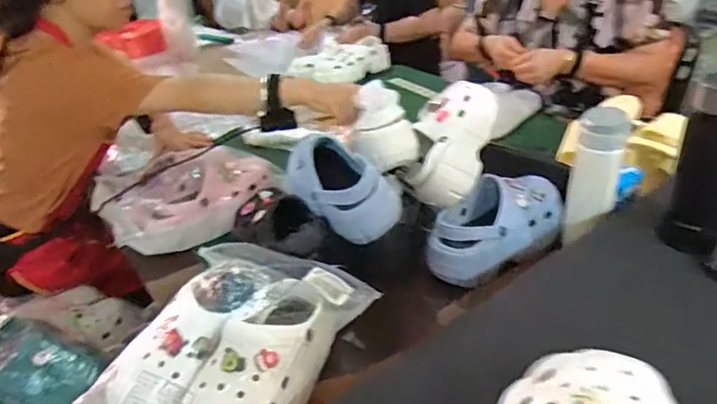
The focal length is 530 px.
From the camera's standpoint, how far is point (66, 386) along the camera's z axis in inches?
30.89

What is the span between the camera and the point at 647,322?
0.559 meters

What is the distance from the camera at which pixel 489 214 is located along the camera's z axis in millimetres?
826

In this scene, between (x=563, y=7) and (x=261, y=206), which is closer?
(x=261, y=206)

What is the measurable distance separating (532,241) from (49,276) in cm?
98.7

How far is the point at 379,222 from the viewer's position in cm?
73.6

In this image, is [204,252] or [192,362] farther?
[204,252]

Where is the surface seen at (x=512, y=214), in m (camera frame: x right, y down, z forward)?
(0.228, 0.018, 0.800)

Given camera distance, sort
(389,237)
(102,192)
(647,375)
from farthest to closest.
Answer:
(102,192), (389,237), (647,375)

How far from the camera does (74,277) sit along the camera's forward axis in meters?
1.191

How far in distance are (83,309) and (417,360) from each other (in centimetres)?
73.4

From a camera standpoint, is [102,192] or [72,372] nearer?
[72,372]

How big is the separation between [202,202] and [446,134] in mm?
421

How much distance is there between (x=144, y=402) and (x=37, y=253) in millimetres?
689

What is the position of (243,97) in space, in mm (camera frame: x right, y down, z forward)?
(-244, -222, 1123)

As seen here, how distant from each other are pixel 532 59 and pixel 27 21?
3.637 feet

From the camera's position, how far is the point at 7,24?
1038 millimetres

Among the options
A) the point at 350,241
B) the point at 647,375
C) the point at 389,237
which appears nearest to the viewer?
the point at 647,375

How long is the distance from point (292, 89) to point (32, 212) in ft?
1.904

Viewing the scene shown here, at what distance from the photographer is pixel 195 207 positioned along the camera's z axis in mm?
891

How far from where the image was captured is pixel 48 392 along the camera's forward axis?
30.36 inches

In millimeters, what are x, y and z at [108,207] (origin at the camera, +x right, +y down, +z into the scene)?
(-445, 10, 938)

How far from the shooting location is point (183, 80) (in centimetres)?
95.5
